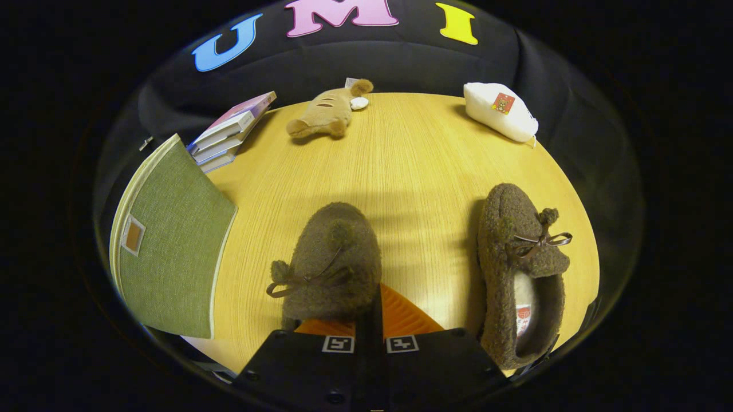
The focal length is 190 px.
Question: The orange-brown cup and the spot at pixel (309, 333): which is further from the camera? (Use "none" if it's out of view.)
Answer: none

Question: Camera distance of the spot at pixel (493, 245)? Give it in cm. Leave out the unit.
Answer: 13.8

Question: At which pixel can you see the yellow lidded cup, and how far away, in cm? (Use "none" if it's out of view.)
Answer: none

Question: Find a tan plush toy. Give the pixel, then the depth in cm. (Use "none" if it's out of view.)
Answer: (326, 113), 29.8cm

